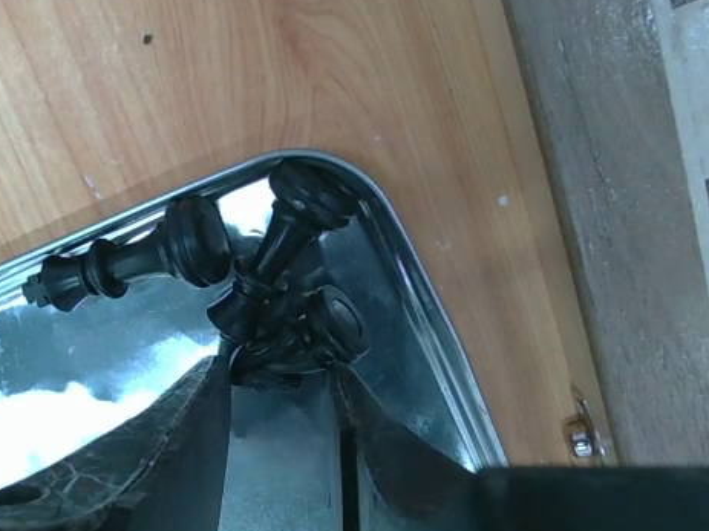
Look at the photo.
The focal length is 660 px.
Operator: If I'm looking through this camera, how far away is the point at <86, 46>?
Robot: It's about 5.4 inches away.
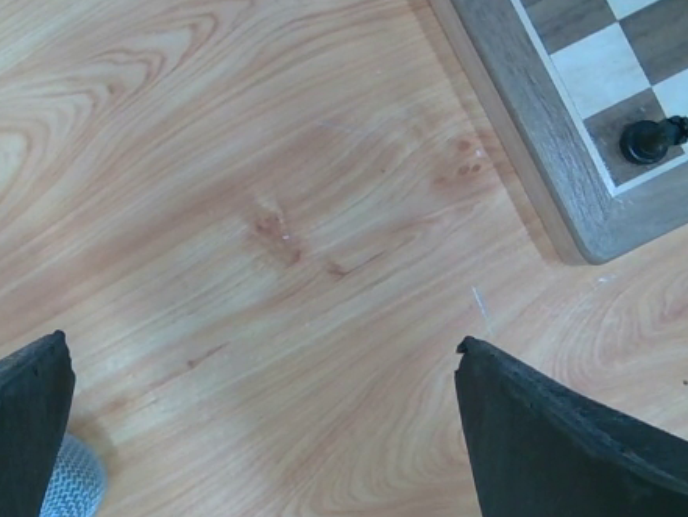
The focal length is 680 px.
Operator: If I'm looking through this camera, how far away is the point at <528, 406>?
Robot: It's about 4.4 inches away.
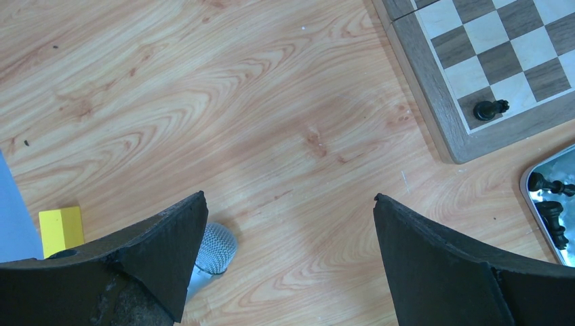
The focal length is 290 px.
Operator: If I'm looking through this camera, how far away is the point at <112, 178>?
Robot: It's about 12.4 inches away.
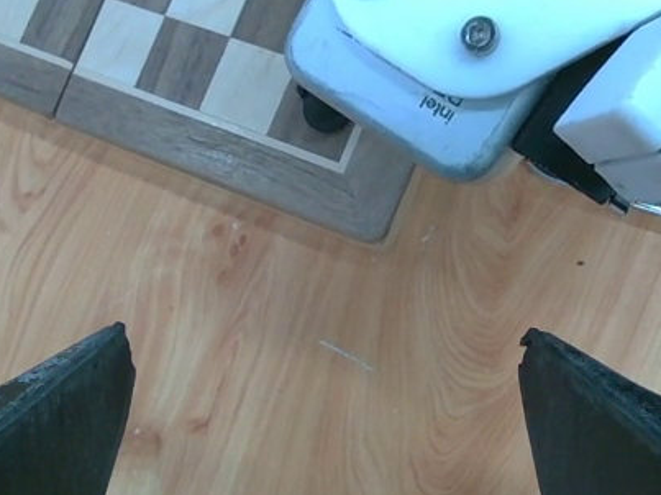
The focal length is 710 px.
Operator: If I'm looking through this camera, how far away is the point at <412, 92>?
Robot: It's about 4.3 inches away.
